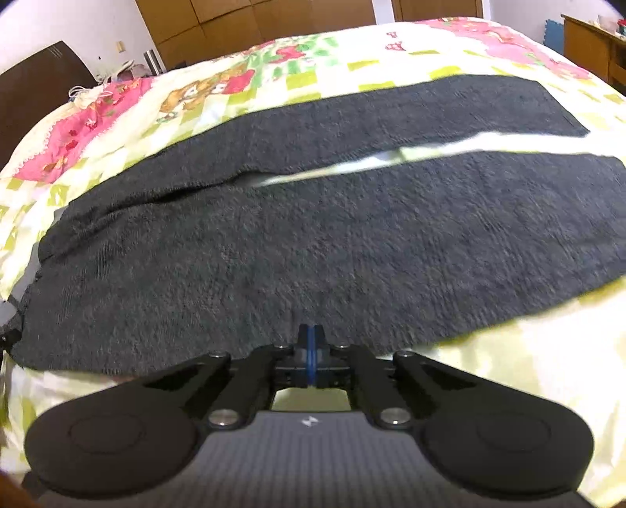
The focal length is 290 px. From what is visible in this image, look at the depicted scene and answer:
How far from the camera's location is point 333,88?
384 millimetres

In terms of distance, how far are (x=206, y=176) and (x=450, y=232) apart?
0.24m

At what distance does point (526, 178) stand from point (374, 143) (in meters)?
0.15

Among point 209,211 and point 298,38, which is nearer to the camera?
point 209,211

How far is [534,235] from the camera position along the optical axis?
0.15 metres

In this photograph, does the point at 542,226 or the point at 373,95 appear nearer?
the point at 542,226

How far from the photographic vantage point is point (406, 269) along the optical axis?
17.4 centimetres

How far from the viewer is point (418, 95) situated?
11.86 inches

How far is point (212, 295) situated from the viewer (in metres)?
0.20

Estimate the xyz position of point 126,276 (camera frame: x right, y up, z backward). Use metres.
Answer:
(-0.164, -0.011, -0.223)

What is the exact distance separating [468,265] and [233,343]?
0.508ft

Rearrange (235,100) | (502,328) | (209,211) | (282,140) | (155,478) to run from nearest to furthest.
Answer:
(155,478), (502,328), (209,211), (282,140), (235,100)

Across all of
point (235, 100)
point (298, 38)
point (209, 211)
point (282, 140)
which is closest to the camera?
point (209, 211)

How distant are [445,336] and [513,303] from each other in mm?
50

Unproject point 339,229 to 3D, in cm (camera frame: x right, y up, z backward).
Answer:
(2.1, 2.4, -20.2)

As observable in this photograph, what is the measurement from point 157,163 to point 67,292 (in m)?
0.22

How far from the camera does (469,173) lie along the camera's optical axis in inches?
7.82

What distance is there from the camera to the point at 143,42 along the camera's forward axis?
139.9 cm

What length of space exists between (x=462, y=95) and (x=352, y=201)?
0.23m

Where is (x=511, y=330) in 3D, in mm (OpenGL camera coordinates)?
(123, -40, -142)

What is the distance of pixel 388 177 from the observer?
0.22 m

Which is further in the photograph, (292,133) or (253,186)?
(292,133)

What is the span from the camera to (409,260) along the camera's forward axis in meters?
0.18
